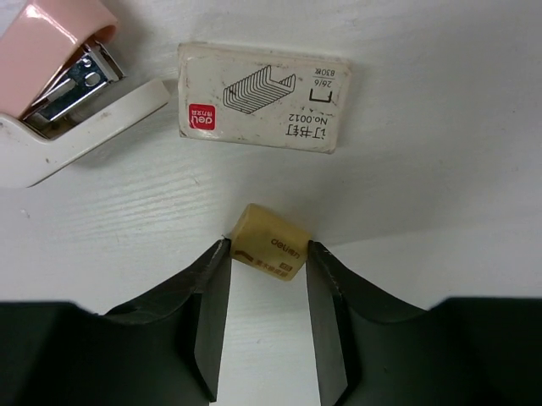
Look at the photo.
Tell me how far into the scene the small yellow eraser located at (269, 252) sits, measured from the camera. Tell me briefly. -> Roughly 14.0 cm.
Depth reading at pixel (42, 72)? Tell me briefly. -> Depth: 9.6 cm.
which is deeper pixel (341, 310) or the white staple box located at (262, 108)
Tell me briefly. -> the white staple box located at (262, 108)
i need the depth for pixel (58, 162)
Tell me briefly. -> 10.6 cm, roughly.
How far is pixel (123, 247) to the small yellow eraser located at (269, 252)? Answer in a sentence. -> It comes to 7.0 cm.
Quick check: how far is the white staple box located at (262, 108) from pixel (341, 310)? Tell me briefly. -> approx 6.6 cm
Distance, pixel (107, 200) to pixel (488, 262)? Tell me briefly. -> Looks like 17.4 cm.
